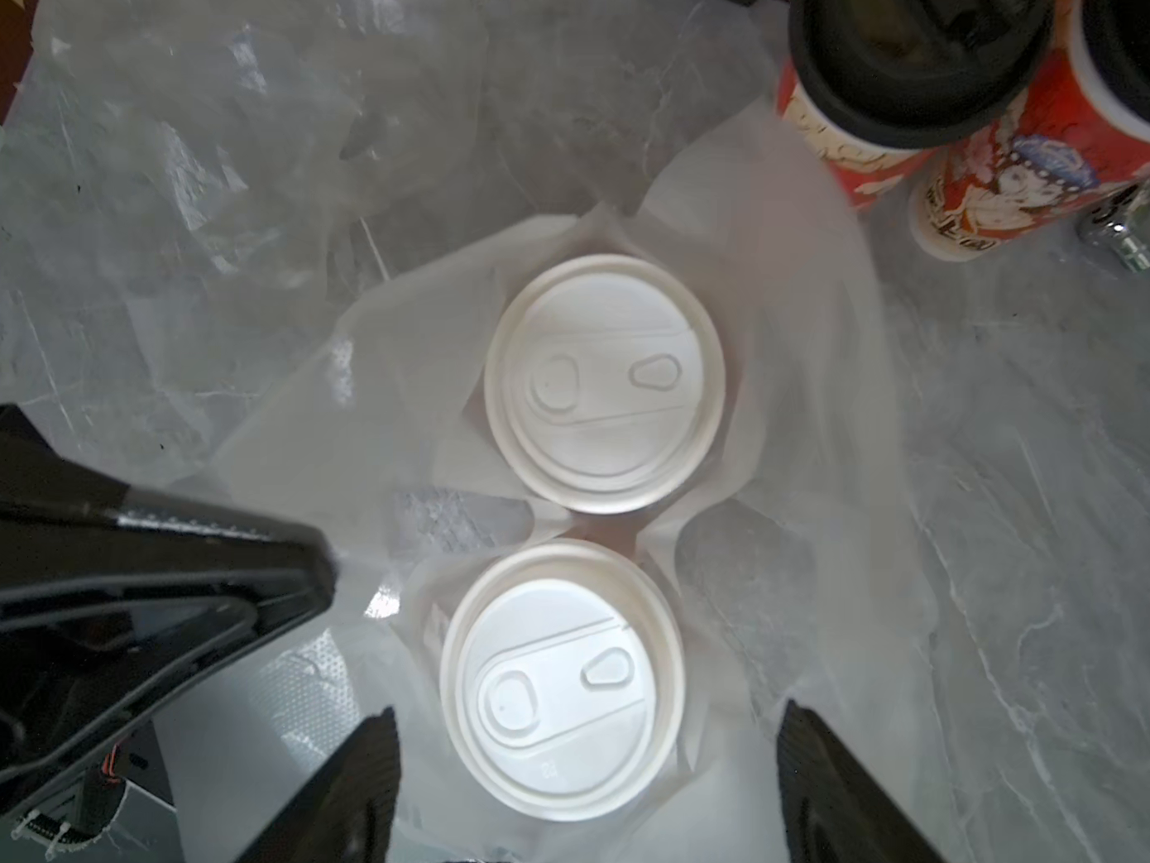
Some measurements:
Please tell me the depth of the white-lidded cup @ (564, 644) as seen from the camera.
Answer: 190 mm, roughly.
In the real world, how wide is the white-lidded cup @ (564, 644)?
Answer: 86 mm wide.
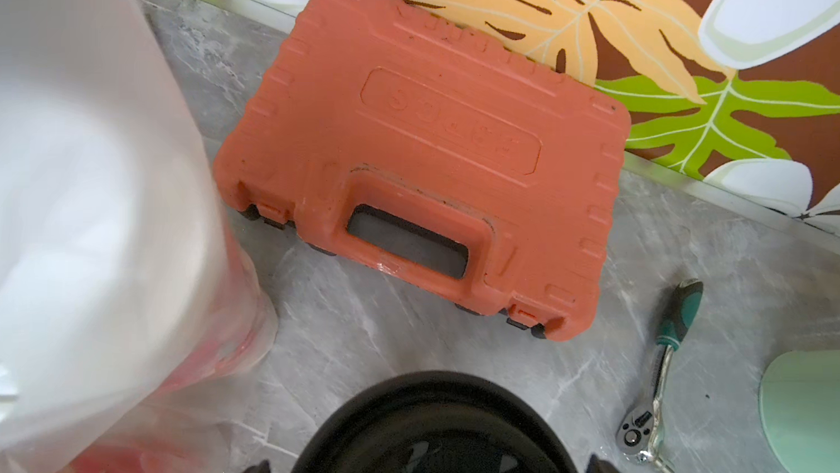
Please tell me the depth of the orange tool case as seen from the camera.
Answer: 263 mm, roughly.
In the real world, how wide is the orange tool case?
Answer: 259 mm wide.
